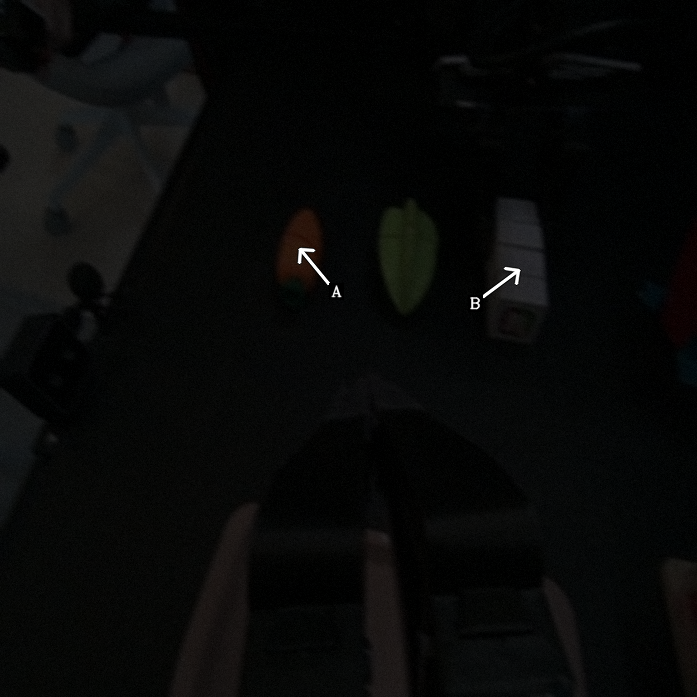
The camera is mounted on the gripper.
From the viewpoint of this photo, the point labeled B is 13in away.
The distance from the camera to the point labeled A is 14in.
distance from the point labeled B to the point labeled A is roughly 7in
